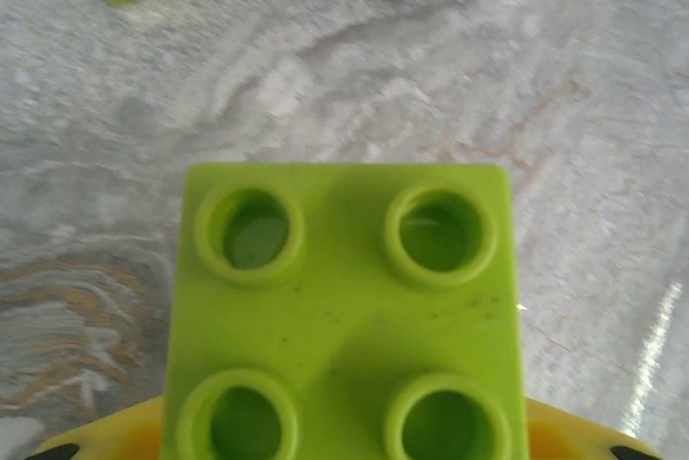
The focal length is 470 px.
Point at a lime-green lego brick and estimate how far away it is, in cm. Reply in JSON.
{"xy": [344, 359], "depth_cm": 4.5}
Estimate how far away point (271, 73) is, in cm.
16.1
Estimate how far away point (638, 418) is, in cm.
17.4
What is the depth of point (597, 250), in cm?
18.6
